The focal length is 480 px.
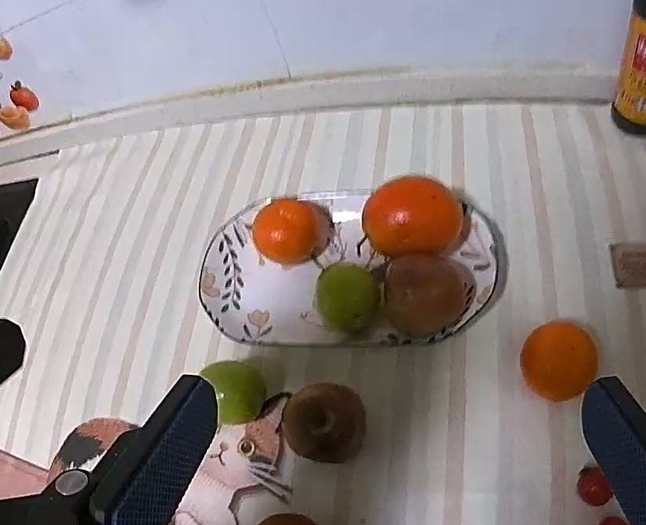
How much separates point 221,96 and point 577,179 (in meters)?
0.44

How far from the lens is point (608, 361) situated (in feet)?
1.14

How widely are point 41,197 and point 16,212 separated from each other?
55 millimetres

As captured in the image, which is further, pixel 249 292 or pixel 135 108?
pixel 135 108

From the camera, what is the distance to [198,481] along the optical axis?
15.25 inches

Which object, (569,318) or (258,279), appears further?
(258,279)

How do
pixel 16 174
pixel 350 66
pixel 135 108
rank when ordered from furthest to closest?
pixel 16 174 > pixel 135 108 > pixel 350 66

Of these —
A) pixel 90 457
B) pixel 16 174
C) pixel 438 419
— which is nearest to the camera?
pixel 438 419

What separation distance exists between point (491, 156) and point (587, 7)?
0.658 ft

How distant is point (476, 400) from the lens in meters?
0.37

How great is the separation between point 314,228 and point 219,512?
26.7cm

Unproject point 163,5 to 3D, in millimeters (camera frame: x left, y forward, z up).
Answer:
(196, 485, 292)

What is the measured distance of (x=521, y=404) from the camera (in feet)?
1.16

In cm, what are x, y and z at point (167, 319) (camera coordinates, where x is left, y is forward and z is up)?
(16.2, 48.3, -5.9)

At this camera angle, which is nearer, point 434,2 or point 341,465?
point 341,465

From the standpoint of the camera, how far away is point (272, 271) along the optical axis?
1.542 feet

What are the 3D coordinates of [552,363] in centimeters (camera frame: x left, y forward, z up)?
(-16.5, 32.0, -7.6)

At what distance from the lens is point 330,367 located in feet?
1.36

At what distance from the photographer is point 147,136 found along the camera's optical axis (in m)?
0.66

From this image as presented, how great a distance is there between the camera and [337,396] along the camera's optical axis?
1.134 ft

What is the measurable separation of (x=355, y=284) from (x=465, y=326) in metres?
0.10

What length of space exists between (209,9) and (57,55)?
0.25 metres

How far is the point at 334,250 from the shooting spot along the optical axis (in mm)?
465
